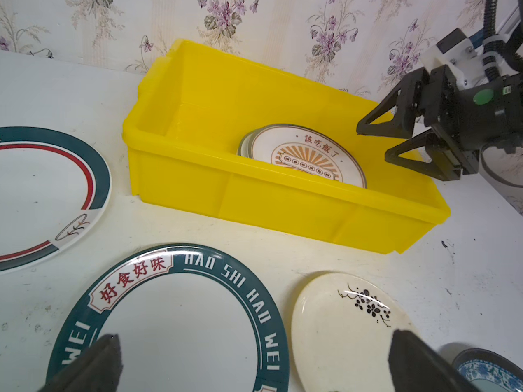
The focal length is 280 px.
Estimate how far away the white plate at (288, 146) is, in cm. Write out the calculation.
Real size: about 17.4 cm
Edges: (253, 136), (358, 164)
Apparent size = sqrt((358 - 253)^2 + (164 - 136)^2) = 109 px
Depth = focal length * real size / apparent size = 280 * 17.4 / 109 = 44.7 cm
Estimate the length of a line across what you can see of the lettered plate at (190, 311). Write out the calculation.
Real size: about 18.1 cm
Edges: (55, 342), (287, 342)
Apparent size = 287 - 55 = 232 px
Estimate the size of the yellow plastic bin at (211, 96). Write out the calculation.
Real size: about 35.7 cm
Edges: (129, 113), (431, 179)
Apparent size = sqrt((431 - 129)^2 + (179 - 113)^2) = 309 px
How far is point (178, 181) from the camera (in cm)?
29.2
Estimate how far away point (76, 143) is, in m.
0.332
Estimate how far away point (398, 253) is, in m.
0.394
